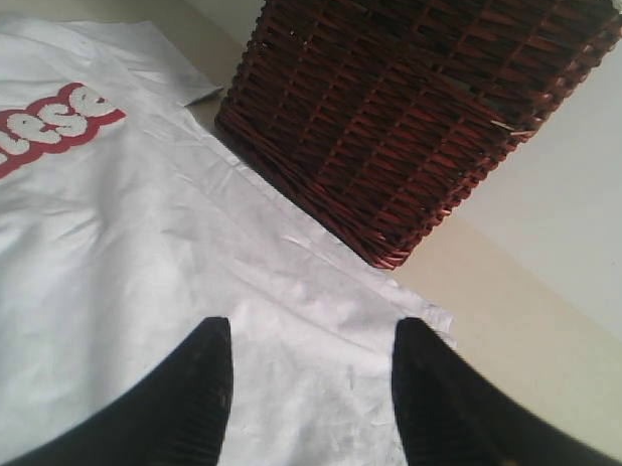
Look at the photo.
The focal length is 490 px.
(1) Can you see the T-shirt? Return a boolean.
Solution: True
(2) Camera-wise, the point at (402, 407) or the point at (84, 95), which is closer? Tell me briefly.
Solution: The point at (402, 407) is nearer the lens.
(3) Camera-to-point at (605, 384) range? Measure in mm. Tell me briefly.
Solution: Depth: 560 mm.
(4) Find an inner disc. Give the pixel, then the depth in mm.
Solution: I don't see the inner disc anywhere in the frame.
